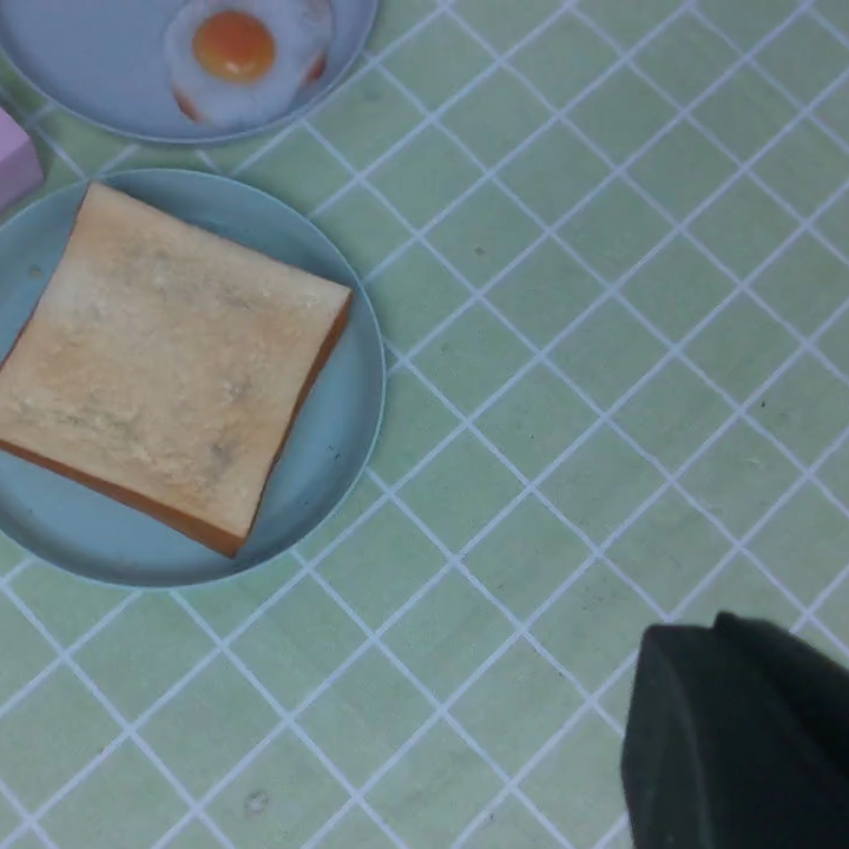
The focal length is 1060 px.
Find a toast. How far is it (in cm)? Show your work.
Location: (144, 393)
Edges: (100, 491), (220, 237)
Span in pixels = sqrt((220 - 100)^2 + (491 - 237)^2) = 281 px
True span ≈ 12.1 cm
Distance from the camera = focal length * true span / span in pixels = 1060 * 12.1 / 281 = 45.6 cm
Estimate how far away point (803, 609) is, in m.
0.467
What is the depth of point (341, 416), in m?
0.482
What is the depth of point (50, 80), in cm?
52.8
